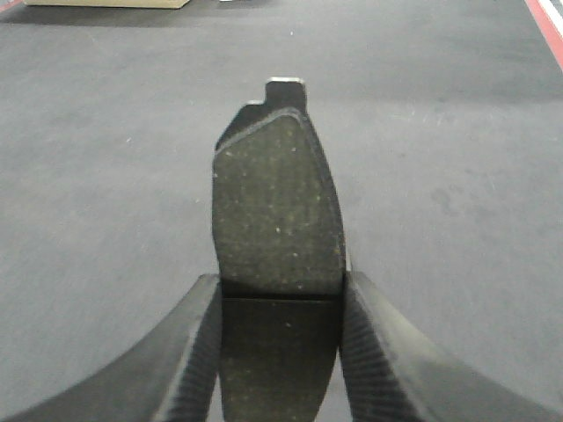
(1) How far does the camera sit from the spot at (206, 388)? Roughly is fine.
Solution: 0.10 meters or so.
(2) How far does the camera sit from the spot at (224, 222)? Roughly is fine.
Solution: 0.11 meters or so.
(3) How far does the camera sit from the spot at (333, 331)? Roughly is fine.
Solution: 0.12 meters or so.
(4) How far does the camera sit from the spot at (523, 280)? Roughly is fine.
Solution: 0.39 meters or so.
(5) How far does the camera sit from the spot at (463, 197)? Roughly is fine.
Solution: 0.48 meters or so.
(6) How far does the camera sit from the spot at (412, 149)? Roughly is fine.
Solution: 0.55 meters or so.
